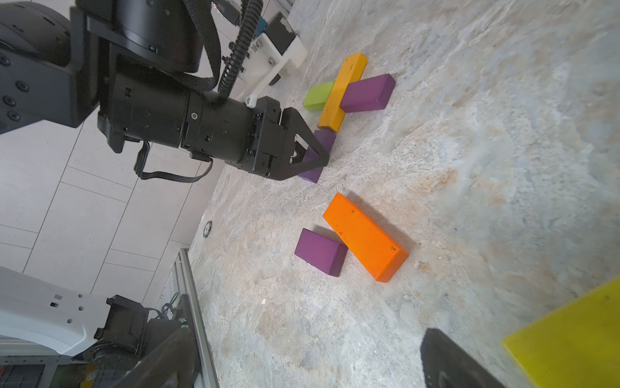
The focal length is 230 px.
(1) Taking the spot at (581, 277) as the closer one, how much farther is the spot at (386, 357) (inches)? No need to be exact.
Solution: about 2 in
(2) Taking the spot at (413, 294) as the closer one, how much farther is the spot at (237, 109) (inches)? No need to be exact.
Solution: about 3 in
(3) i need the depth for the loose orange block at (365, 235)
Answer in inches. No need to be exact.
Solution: about 8 in
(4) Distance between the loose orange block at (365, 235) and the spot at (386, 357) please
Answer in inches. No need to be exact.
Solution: about 3 in
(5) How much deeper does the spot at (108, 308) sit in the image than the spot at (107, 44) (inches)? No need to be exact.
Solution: about 8 in
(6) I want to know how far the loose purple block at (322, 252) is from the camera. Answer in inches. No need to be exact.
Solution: about 9 in
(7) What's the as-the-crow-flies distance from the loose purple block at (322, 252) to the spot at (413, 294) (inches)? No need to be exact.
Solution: about 4 in
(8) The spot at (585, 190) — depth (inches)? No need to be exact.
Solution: about 5 in
